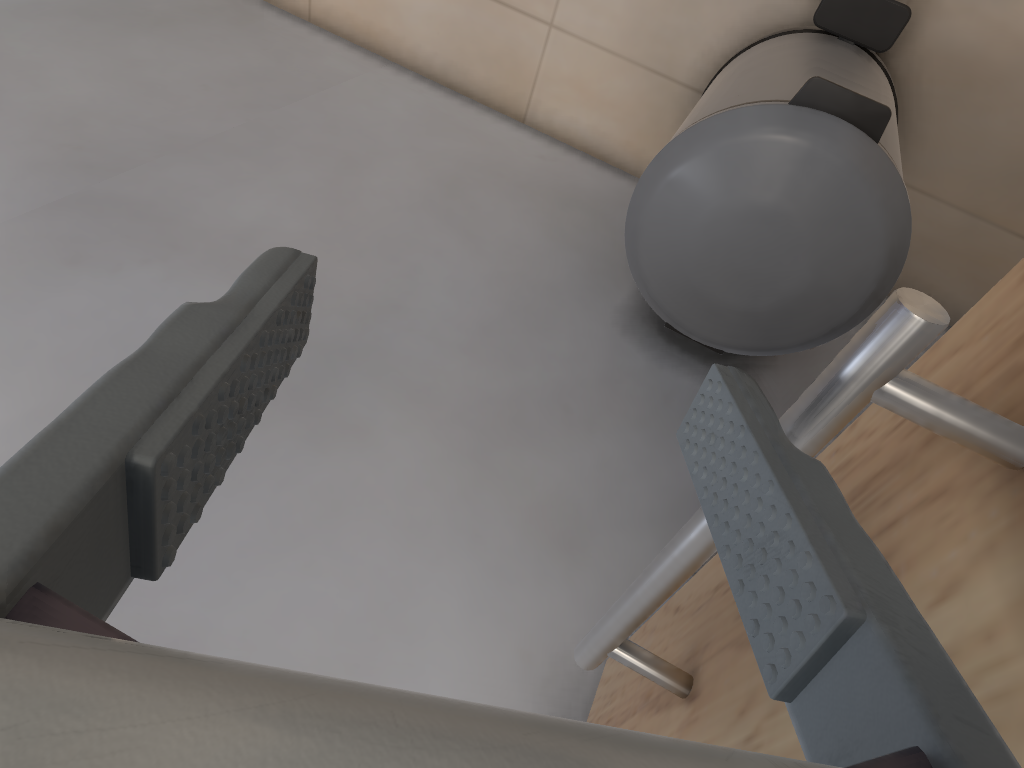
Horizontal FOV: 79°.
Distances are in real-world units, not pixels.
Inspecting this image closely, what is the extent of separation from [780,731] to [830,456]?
101 millimetres

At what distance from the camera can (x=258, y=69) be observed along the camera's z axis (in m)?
0.87

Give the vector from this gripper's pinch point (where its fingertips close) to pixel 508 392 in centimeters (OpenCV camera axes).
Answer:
(-0.3, 1.6, 43.0)

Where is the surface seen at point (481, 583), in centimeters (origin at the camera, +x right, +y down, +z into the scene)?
(-2.2, 14.2, 44.2)

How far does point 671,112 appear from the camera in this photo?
2.893 ft

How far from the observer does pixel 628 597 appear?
223 millimetres

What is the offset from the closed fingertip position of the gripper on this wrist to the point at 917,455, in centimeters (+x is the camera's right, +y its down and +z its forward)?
(11.4, 2.9, 2.9)

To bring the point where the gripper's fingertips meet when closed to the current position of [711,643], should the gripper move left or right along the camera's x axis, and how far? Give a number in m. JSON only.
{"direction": "right", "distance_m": 0.080}

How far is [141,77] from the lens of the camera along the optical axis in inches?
30.54

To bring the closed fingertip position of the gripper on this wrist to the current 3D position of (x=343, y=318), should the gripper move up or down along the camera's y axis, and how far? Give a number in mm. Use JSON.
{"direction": "up", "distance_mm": 53}

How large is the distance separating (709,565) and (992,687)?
18.9cm

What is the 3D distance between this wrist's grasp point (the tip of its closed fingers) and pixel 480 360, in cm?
45.0

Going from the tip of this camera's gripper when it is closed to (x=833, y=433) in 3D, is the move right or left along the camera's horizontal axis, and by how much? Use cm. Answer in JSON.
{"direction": "right", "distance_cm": 7.6}

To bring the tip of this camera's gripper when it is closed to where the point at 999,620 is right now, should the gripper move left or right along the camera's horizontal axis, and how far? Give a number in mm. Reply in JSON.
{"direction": "right", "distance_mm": 94}

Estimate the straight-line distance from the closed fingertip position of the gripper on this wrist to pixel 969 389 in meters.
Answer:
0.12

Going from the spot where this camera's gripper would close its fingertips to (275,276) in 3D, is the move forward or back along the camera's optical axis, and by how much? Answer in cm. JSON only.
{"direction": "back", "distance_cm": 2.8}

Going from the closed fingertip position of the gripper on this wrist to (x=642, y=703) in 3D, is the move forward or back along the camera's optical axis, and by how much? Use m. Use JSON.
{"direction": "forward", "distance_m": 0.145}

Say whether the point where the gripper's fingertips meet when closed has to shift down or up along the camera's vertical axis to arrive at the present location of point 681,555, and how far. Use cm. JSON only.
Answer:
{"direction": "down", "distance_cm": 6.2}

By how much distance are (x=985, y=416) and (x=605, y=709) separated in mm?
278

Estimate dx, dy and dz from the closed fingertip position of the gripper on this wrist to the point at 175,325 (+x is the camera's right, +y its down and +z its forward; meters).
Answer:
(-0.052, 0.000, -0.050)
